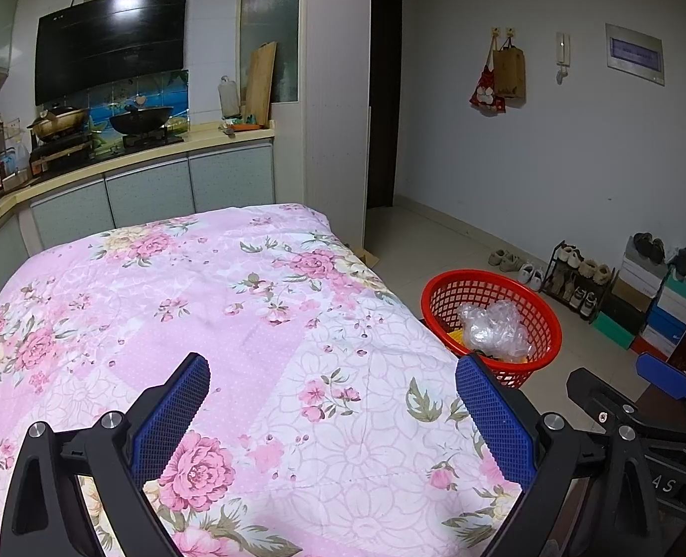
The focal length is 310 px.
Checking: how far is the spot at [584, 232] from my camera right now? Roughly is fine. approximately 142 centimetres
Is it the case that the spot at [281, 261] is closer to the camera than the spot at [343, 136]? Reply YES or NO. YES
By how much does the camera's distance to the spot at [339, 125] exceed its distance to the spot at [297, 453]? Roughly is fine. approximately 89 centimetres
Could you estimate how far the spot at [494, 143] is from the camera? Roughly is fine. approximately 174 centimetres
